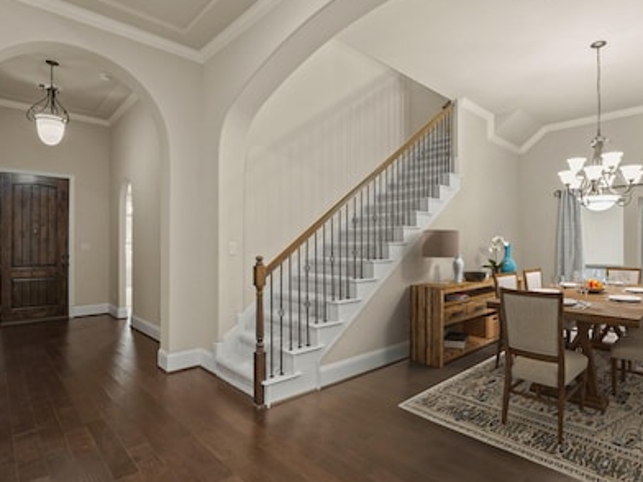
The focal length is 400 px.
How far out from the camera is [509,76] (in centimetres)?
459

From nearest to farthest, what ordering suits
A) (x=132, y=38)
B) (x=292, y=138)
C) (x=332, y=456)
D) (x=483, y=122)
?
(x=332, y=456) → (x=132, y=38) → (x=292, y=138) → (x=483, y=122)

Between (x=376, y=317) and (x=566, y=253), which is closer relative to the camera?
(x=376, y=317)

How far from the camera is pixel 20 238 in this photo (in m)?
6.35

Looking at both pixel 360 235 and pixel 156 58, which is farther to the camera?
pixel 360 235

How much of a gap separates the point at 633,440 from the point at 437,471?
54.7 inches

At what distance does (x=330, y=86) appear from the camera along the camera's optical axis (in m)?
5.08

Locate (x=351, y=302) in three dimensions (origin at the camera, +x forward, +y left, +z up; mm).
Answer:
(3771, -308, -583)

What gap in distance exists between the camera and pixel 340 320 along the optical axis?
368cm

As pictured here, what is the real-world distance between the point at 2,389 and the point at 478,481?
151 inches

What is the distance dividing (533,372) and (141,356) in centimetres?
390

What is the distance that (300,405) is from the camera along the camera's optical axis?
3.15m

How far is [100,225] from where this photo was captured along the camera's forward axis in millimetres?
7016

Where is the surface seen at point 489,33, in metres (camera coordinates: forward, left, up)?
(3.67, -1.63, 2.00)

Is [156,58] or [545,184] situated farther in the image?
[545,184]

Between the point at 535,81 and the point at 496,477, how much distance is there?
14.8ft

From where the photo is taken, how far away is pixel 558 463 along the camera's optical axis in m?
2.24

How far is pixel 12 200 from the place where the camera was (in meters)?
6.25

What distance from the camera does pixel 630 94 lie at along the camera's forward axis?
5014 millimetres

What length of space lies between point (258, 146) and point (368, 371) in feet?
8.80

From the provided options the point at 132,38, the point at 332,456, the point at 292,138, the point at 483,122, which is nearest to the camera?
the point at 332,456

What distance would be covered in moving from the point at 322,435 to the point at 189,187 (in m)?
2.74

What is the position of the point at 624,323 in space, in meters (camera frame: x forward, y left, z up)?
(2.63, -2.12, -0.58)
